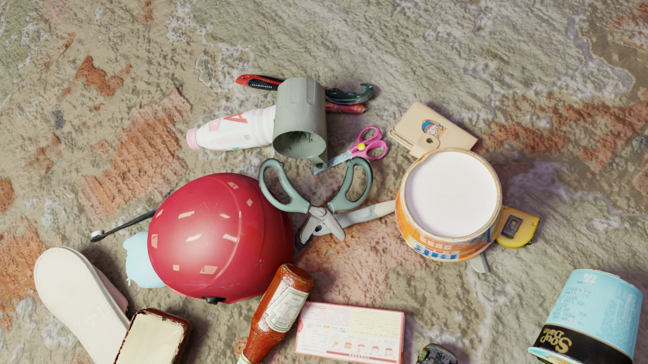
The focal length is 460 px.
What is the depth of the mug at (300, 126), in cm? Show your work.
Edges: (297, 77), (300, 158)
Actual size across the view ≈ 13.2 cm
Apparent size = √((300 − 297)² + (158 − 77)²) = 81 px
Distance from the camera = focal length × actual size / apparent size = 460 × 13.2 / 81 = 75.0 cm
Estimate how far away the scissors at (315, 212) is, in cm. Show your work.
Edges: (258, 185), (372, 185)
Actual size across the view ≈ 17.2 cm
Apparent size = 372 − 258 = 114 px
Distance from the camera = focal length × actual size / apparent size = 460 × 17.2 / 114 = 69.4 cm
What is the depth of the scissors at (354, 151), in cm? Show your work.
Edges: (314, 168), (387, 150)
Actual size across the view ≈ 12.5 cm
Apparent size = √((387 − 314)² + (168 − 150)²) = 75 px
Distance from the camera = focal length × actual size / apparent size = 460 × 12.5 / 75 = 76.7 cm
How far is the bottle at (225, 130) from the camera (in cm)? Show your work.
Edges: (187, 143), (274, 123)
Actual size across the view ≈ 15.8 cm
Apparent size = √((274 − 187)² + (143 − 123)²) = 89 px
Distance from the camera = focal length × actual size / apparent size = 460 × 15.8 / 89 = 81.7 cm
